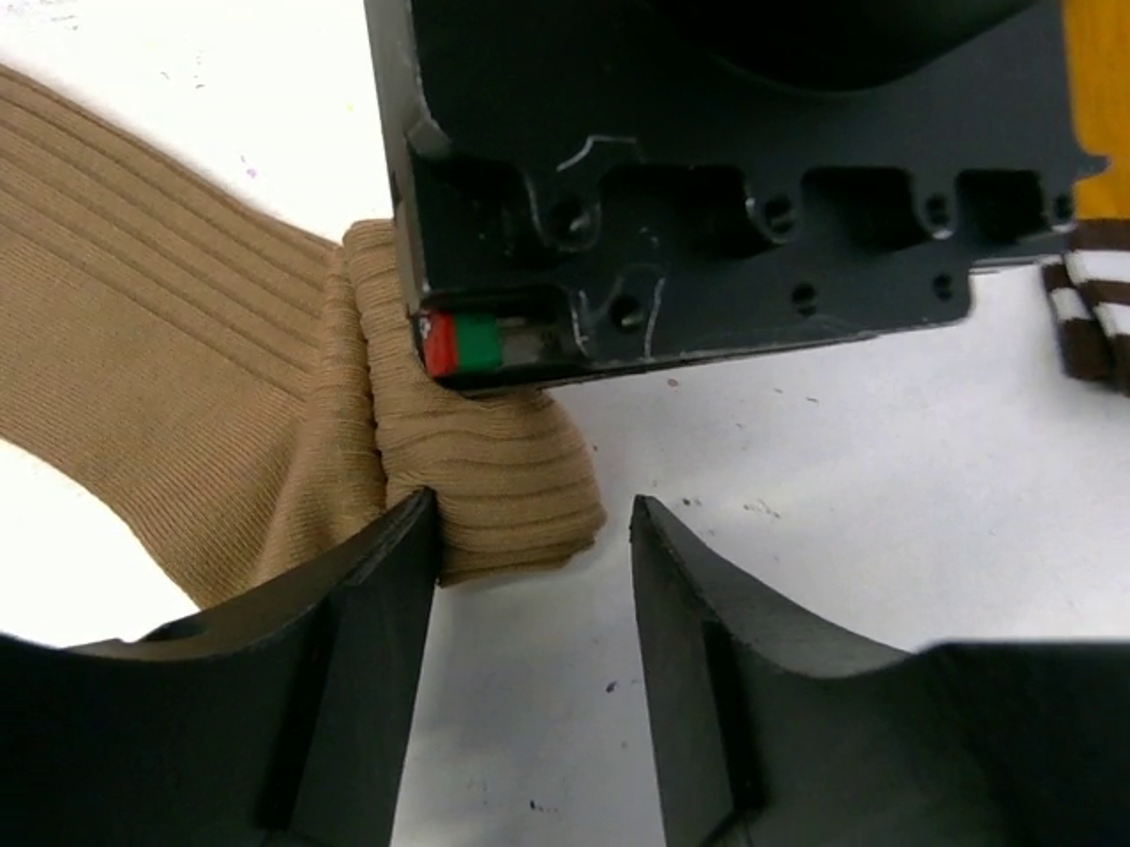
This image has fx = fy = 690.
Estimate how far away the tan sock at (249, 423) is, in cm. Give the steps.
Physical size ≈ 8.7 cm
Edge pixels: (183, 586), (323, 242)
Size in pixels = sqrt((323 - 183)^2 + (586 - 242)^2) = 371 px
Distance from the camera = focal length * physical size / size in pixels = 690 * 8.7 / 371 = 16.2 cm
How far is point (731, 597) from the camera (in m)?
0.090
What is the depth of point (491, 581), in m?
0.166
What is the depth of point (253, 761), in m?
0.062
